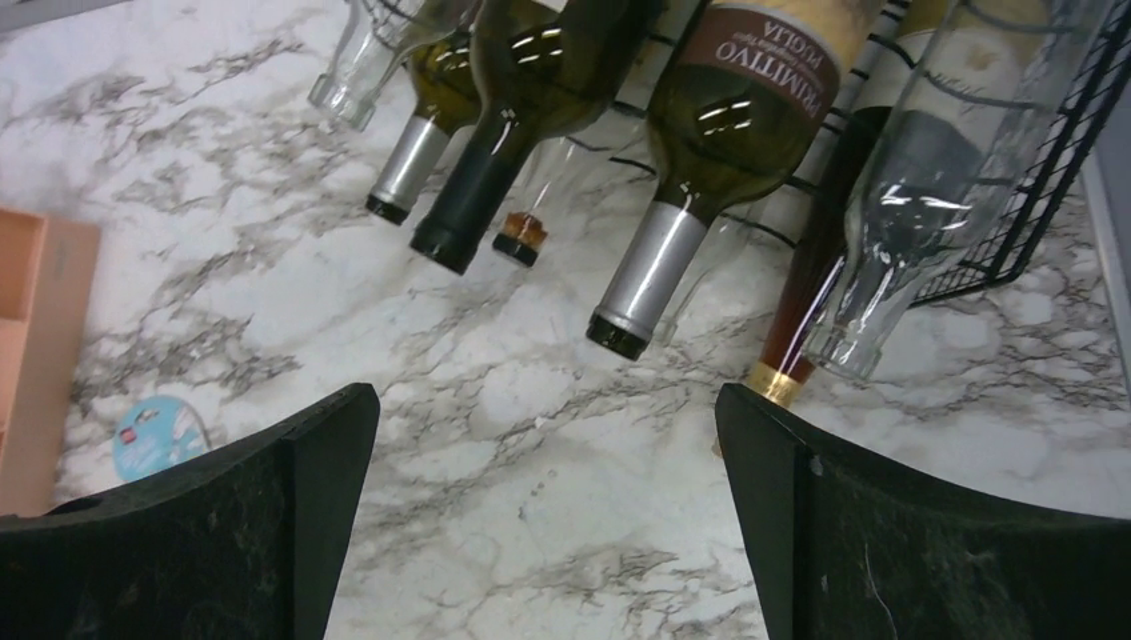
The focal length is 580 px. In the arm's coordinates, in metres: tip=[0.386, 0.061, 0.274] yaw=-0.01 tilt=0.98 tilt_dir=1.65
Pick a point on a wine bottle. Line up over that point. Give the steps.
Wine bottle: at (446, 112)
Spot straight below the gripper: (615, 389)
Gap right in the picture ~ -0.101 m
Gap up in the picture ~ 0.177 m
Picture right, in the arm's axes = (cos(yaw), sin(yaw)) = (cos(-0.01), sin(-0.01)) = (1.000, -0.010)
Picture up, in the arm's axes = (-sin(yaw), cos(yaw)) = (0.010, 1.000)
Move = gap right * picture right + gap up * picture up = -0.101 * (1.000, -0.010) + 0.177 * (0.010, 1.000) = (-0.099, 0.178) m
New position = tip + move = (0.386, 0.061) + (-0.099, 0.178) = (0.287, 0.239) m
Length of the move = sqrt((-0.099)**2 + 0.178**2) = 0.204 m
Lined up before the move (within 0.02 m)? 0.204 >= 0.02, so no
